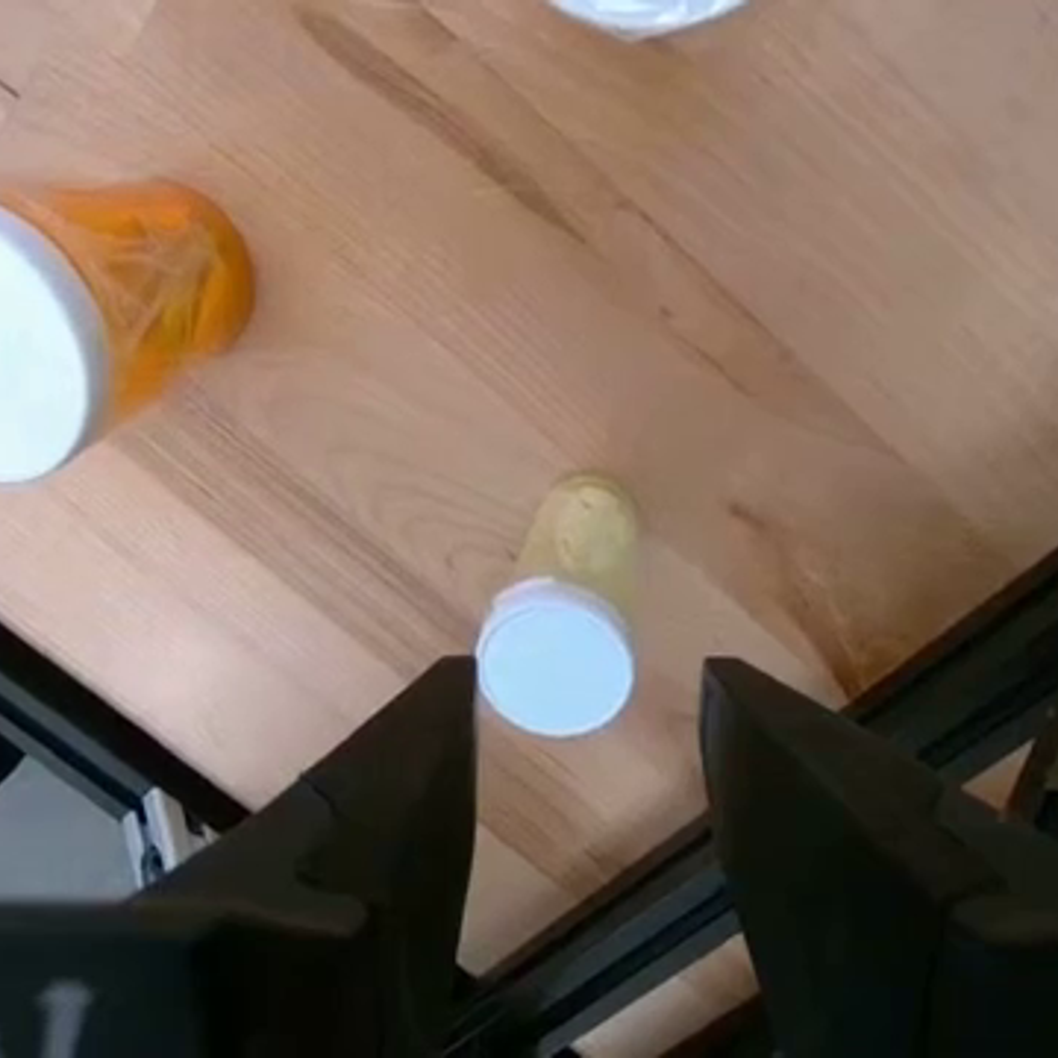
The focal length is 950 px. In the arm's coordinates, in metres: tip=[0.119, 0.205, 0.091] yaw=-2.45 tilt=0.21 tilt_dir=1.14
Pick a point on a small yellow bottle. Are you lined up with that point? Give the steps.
Small yellow bottle: pixel (559, 630)
Spot straight below the gripper: (655, 415)
Offset right in the image ~ -0.010 m
Offset up in the image ~ -0.015 m
Image right, in the arm's axes = (cos(yaw), sin(yaw)) = (cos(-2.45), sin(-2.45)) = (-0.770, -0.638)
Image up, in the arm's axes = (-sin(yaw), cos(yaw)) = (0.638, -0.770)
Move = offset right * image right + offset up * image up = -0.010 * (-0.770, -0.638) + (-0.015) * (0.638, -0.770) = (-0.002, 0.018) m
Goal = tip + move = (0.119, 0.205) + (-0.002, 0.018) = (0.117, 0.223) m
Distance to move = sqrt((-0.002)**2 + 0.018**2) = 0.018 m
Lined up (within 0.02 m)? 0.018 < 0.02, so yes
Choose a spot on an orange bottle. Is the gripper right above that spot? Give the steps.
Orange bottle: pixel (16, 312)
Spot straight below the gripper: (655, 415)
Offset right in the image ~ -0.090 m
Offset up in the image ~ 0.033 m
Image right, in the arm's axes = (cos(yaw), sin(yaw)) = (cos(-2.45), sin(-2.45)) = (-0.770, -0.638)
Image up, in the arm's axes = (-sin(yaw), cos(yaw)) = (0.638, -0.770)
Move = offset right * image right + offset up * image up = -0.090 * (-0.770, -0.638) + 0.033 * (0.638, -0.770) = (0.090, 0.032) m
Goal = tip + move = (0.119, 0.205) + (0.090, 0.032) = (0.209, 0.237) m
Distance to move = sqrt(0.090**2 + 0.032**2) = 0.096 m
Lined up (within 0.02 m)? 0.096 >= 0.02, so no
